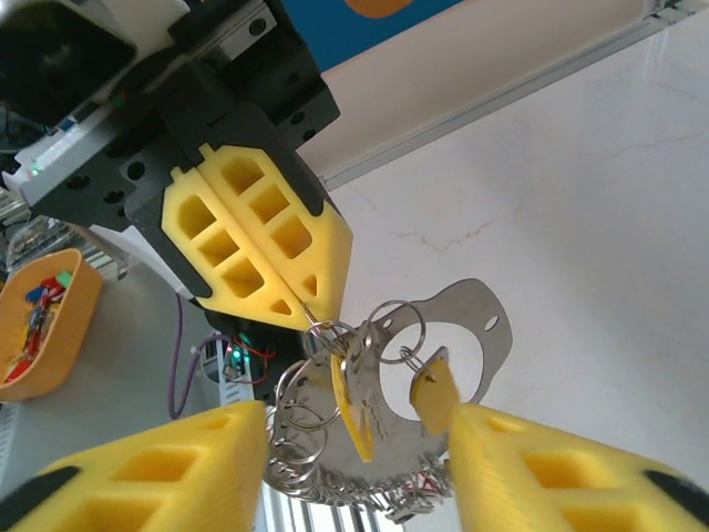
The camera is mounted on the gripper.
how far till the fingertips are even with the yellow tag at x=356, y=416
[A] 3.5 centimeters
[B] 1.7 centimeters
[C] 6.9 centimeters
[D] 13.9 centimeters
=> [A] 3.5 centimeters
